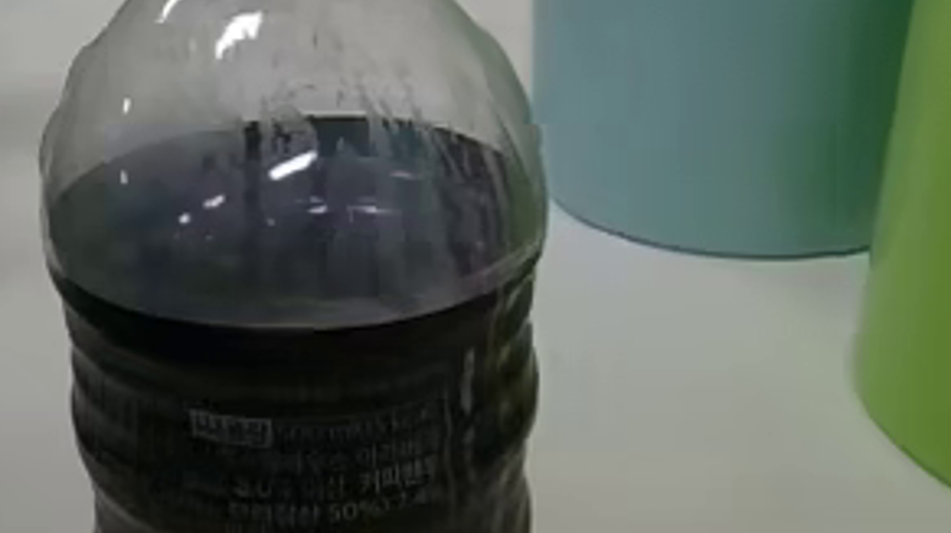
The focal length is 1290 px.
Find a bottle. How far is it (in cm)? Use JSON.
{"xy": [292, 243], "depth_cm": 14.9}
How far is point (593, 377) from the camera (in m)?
0.364
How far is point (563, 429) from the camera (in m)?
0.341
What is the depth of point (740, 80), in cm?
39.4
